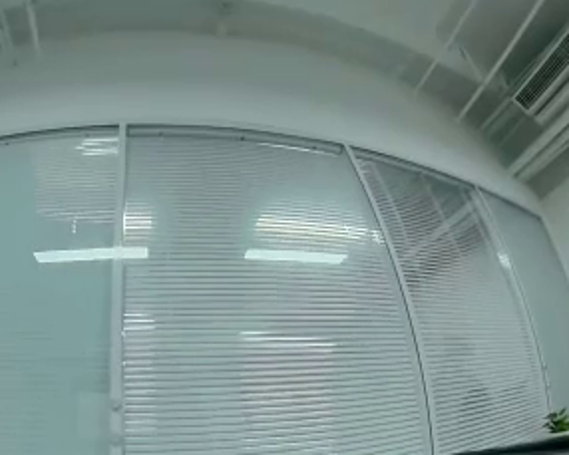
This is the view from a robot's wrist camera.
Along the viewing direction, how far away is the spot at pixel (x=170, y=287)?
A) 3.0 ft
B) 4.4 ft
=> A
distance camera the spot at pixel (x=215, y=157)
A) 4.4 ft
B) 30.6 ft
C) 16.1 ft
D) 8.4 ft
=> A
So how far away from us is the spot at pixel (x=106, y=241) in this picture?
A) 5.6 ft
B) 3.0 ft
=> B
distance camera the spot at pixel (x=223, y=104)
A) 5.2 ft
B) 20.1 ft
C) 39.4 ft
D) 10.3 ft
=> A
I'd like to know the distance between the spot at pixel (x=404, y=155) and the spot at pixel (x=223, y=104).
A) 1.7 ft
B) 0.9 ft
C) 6.8 ft
D) 3.4 ft
=> D
Find the distance between the spot at pixel (x=404, y=155) and the camera.
A) 3.2 ft
B) 0.8 ft
C) 6.3 ft
D) 1.6 ft
=> C
